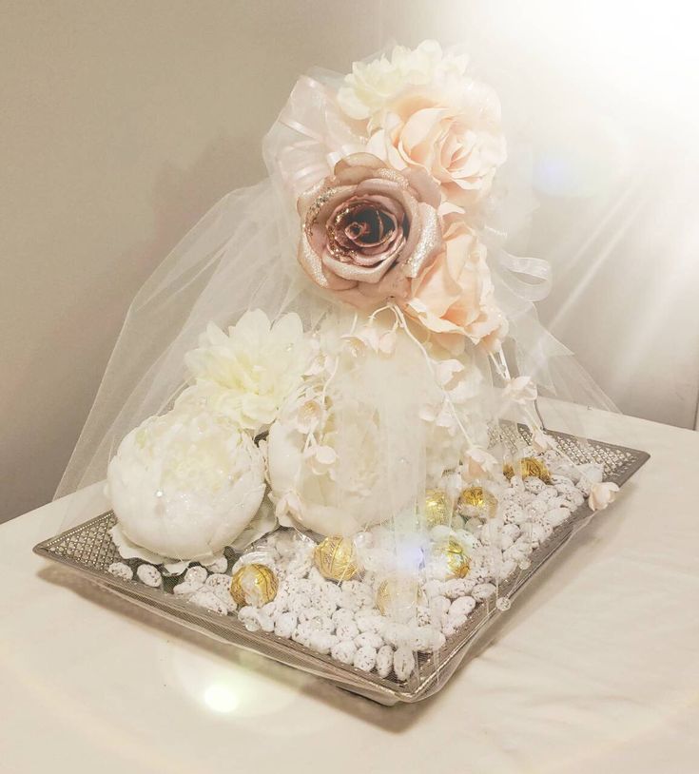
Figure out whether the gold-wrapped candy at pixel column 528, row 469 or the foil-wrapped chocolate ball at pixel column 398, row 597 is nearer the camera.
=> The foil-wrapped chocolate ball.
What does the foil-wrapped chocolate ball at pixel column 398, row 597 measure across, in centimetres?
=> About 2.9 centimetres.
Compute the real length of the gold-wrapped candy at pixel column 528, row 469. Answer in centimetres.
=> About 3.7 centimetres.
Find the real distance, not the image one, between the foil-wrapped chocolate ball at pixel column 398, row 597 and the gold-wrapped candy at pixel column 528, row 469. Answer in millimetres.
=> About 217 millimetres.
